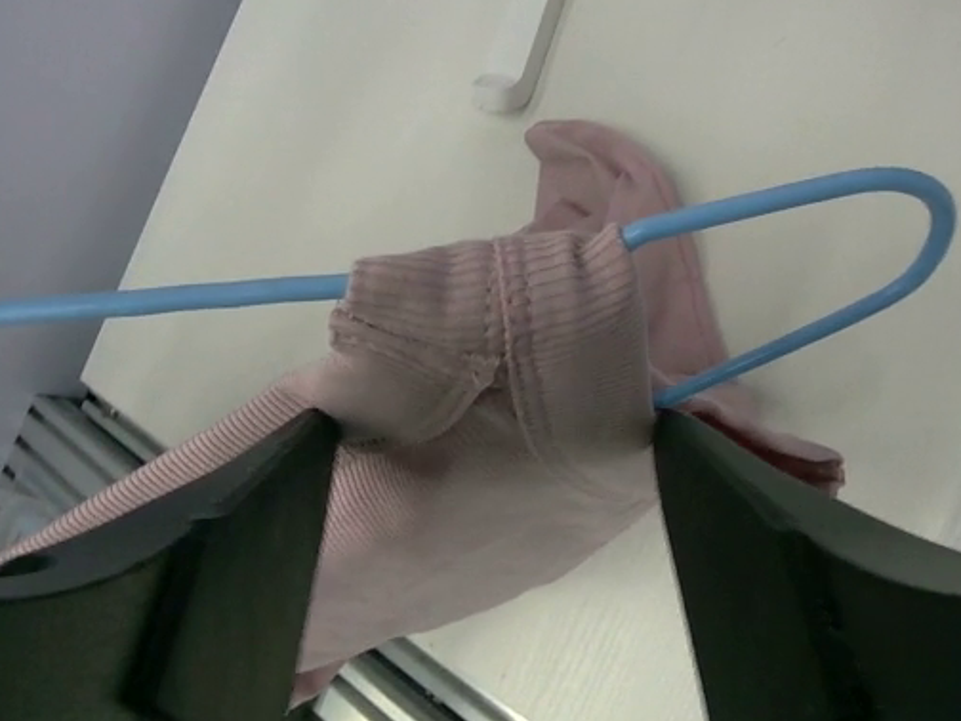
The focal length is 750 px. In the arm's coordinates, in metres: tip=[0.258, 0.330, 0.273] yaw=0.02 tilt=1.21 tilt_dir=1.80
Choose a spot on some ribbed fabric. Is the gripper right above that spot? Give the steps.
Ribbed fabric: at (494, 363)
Spot straight below the gripper: (492, 430)
Offset right in the picture ≈ 0.008 m
Offset up in the picture ≈ 0.010 m
Picture right, in the arm's axes = (cos(yaw), sin(yaw)) = (cos(0.02), sin(0.02)) = (1.000, 0.020)
Picture up, in the arm's axes = (-sin(yaw), cos(yaw)) = (-0.020, 1.000)
Move = offset right · picture right + offset up · picture up = 0.008 · (1.000, 0.020) + 0.010 · (-0.020, 1.000) = (0.008, 0.010) m
Goal = tip + move = (0.258, 0.330) + (0.008, 0.010) = (0.266, 0.340) m
Length of the move = √(0.008² + 0.010²) = 0.013 m
Lined up (within 0.02 m)? 0.013 < 0.02, so yes
